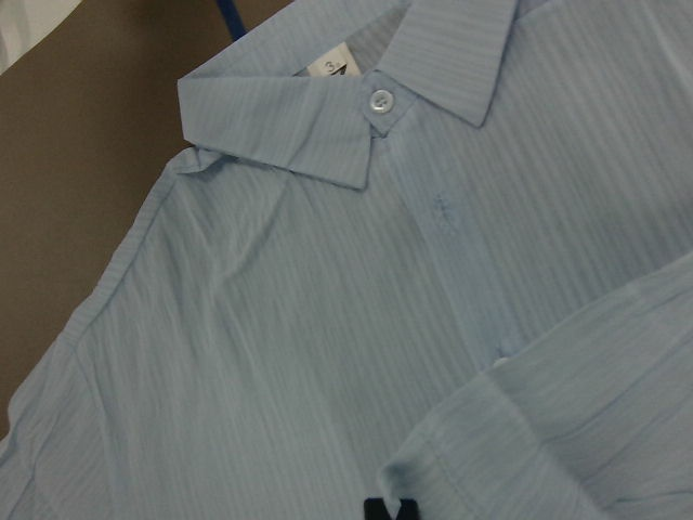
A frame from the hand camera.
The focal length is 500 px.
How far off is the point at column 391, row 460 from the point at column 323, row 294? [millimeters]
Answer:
101
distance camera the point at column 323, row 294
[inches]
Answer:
10.5
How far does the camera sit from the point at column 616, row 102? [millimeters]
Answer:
224
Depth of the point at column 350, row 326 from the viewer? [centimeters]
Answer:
26.0
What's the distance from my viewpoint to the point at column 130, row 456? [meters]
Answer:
0.303
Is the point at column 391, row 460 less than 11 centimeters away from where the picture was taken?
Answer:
no
